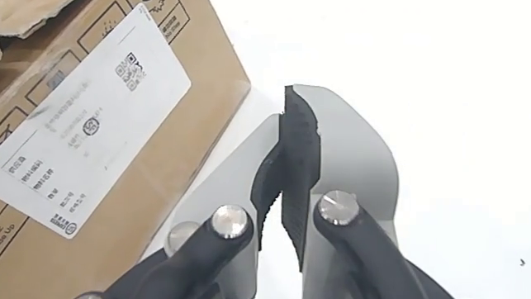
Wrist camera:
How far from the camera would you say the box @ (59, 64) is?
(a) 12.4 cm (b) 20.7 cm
b
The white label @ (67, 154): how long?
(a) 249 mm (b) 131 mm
b
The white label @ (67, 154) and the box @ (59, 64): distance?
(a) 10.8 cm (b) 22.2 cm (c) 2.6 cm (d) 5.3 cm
d
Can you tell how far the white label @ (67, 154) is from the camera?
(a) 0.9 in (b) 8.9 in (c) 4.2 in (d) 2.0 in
b
